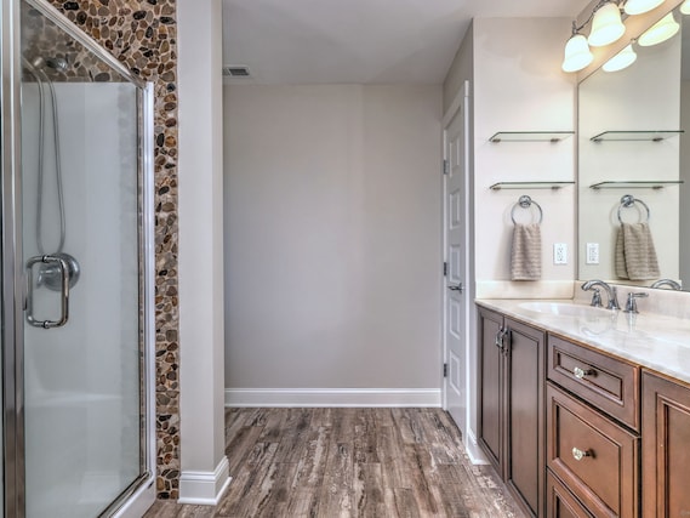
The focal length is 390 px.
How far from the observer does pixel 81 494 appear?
1.60 meters

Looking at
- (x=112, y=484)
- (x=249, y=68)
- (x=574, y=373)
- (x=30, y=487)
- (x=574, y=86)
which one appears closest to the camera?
(x=574, y=373)

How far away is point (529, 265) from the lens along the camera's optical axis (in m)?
2.07

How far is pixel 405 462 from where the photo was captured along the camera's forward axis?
2190 mm

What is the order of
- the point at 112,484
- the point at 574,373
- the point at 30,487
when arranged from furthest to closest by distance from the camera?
1. the point at 112,484
2. the point at 30,487
3. the point at 574,373

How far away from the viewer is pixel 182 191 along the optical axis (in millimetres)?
1897

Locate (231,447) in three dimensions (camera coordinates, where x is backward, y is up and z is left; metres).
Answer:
(-2.42, -1.15, 0.69)

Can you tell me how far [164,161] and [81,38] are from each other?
0.55 meters

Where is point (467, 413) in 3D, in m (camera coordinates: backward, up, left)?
(-2.32, -0.92, -0.73)

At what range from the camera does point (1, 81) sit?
4.01 ft

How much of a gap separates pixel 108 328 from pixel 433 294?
2118mm

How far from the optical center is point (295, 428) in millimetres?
2656

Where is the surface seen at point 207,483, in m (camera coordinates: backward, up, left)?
(-1.87, -1.05, 0.64)

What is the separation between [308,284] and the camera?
304 cm

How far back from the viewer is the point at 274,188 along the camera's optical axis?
3045mm

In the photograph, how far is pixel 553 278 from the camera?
7.04ft

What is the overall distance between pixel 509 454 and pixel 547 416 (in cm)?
43

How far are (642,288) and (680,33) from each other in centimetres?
102

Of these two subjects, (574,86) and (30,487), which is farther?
(574,86)

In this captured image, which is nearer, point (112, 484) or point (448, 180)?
point (112, 484)

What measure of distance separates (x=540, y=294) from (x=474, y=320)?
15.0 inches

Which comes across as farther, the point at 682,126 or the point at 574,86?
the point at 574,86

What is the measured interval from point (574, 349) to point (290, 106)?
260cm
